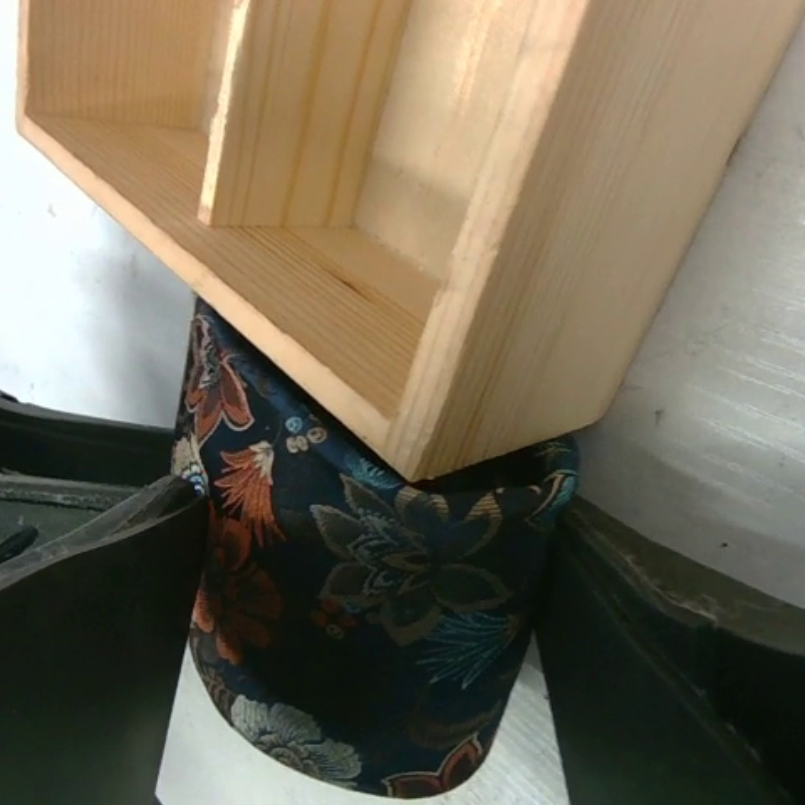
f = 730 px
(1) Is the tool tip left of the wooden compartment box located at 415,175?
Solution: yep
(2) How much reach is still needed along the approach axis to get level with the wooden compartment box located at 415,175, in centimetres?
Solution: 5.9
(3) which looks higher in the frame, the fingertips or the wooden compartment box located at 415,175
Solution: the wooden compartment box located at 415,175
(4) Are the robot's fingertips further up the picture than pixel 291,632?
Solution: yep
